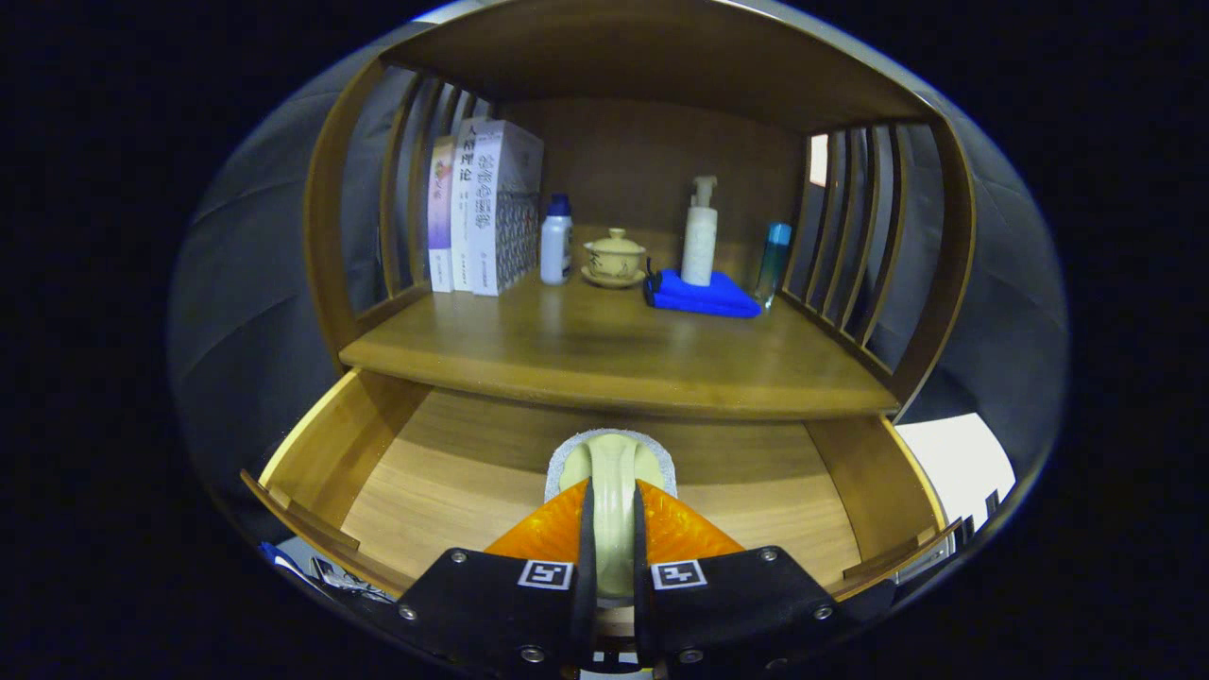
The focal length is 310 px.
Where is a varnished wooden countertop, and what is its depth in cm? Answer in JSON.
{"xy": [604, 349], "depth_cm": 25.8}
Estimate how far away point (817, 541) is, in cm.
18.8
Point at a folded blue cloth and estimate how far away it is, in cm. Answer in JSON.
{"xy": [704, 295], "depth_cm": 35.9}
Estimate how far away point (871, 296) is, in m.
0.25
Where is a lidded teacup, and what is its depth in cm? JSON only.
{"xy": [615, 255], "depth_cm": 36.3}
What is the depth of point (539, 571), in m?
0.06
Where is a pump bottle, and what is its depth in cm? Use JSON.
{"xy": [700, 236], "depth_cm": 38.2}
